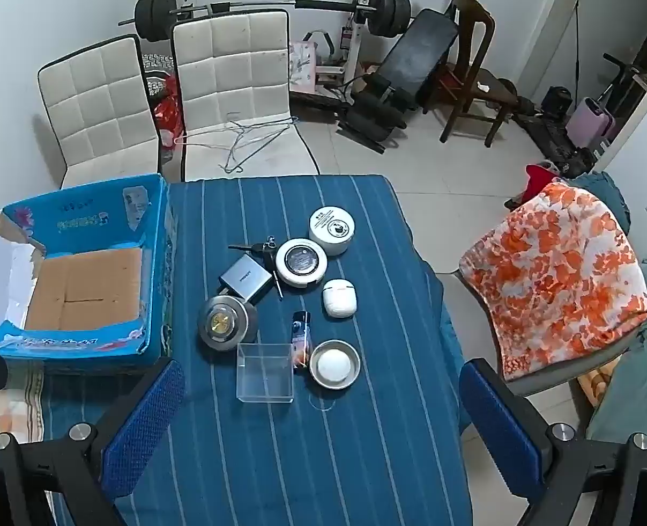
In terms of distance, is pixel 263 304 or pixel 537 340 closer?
pixel 263 304

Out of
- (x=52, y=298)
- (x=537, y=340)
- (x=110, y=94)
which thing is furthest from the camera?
(x=110, y=94)

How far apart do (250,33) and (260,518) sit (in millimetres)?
1207

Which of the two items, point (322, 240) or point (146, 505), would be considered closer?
point (146, 505)

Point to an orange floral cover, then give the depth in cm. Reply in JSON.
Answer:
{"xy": [555, 277], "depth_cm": 59.0}

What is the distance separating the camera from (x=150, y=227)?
0.439m

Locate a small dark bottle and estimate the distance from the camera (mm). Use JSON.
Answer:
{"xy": [302, 336], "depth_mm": 421}

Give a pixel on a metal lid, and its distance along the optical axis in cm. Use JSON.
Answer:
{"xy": [335, 364], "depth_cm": 40.0}

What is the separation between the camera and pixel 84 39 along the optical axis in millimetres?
1016

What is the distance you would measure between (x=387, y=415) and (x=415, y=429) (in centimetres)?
4.5

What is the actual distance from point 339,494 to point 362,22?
2.076 metres

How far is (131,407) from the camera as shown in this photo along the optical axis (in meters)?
0.075

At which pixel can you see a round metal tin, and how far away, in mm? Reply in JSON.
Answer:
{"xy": [227, 322], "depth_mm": 375}

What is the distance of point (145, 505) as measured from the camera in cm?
28.4

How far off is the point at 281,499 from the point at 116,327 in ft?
1.005

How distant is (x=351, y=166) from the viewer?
5.421 ft

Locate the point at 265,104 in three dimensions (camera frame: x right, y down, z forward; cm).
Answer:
(-21.0, -57.8, 109.4)

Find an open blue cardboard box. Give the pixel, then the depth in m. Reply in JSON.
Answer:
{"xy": [156, 245], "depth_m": 0.349}

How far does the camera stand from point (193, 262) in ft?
1.537

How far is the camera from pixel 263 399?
382mm

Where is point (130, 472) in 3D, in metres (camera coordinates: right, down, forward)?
(-0.052, 0.056, 0.064)

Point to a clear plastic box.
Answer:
(267,372)

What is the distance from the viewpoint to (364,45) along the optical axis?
187.8 centimetres
